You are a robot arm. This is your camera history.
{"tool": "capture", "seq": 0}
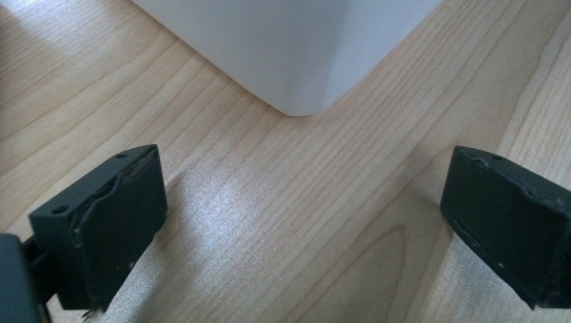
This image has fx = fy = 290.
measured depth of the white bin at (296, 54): 71 millimetres
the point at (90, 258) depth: 58 millimetres
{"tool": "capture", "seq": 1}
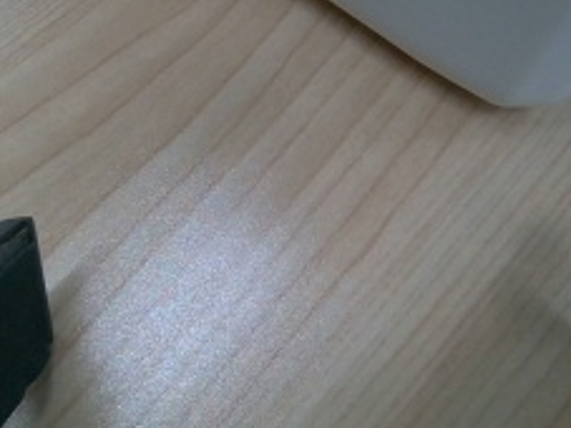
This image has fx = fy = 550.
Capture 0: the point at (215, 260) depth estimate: 93 millimetres
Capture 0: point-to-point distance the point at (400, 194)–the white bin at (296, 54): 63 millimetres
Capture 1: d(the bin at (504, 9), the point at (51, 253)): 93 millimetres
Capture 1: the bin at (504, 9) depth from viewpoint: 97 millimetres
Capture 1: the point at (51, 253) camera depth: 103 millimetres
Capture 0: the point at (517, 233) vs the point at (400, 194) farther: The point at (400, 194)
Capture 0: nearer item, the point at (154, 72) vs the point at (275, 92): The point at (275, 92)
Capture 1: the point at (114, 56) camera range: 124 millimetres
